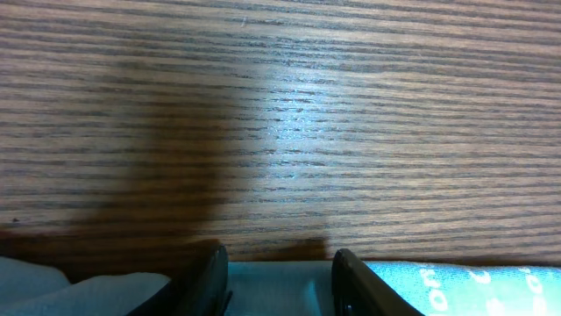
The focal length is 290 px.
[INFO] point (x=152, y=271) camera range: 3.8 inches.
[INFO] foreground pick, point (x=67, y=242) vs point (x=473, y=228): Point (x=67, y=242).
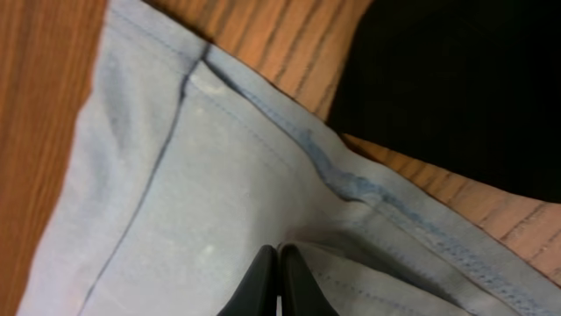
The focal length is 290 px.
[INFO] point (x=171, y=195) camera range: 5.2 inches.
